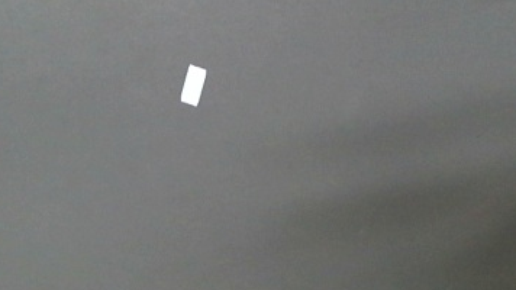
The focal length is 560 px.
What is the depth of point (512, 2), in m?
0.540
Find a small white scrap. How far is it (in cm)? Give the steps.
Location: (193, 83)
Edges: (187, 105), (198, 67)
Span in the image = √((198 - 187)² + (105 - 67)²) = 40 px
Physical span ≈ 3.9 cm
Depth = focal length × physical span / span in the image = 560 × 3.9 / 40 = 54.6 cm
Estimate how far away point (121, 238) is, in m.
0.595
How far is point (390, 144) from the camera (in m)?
0.576
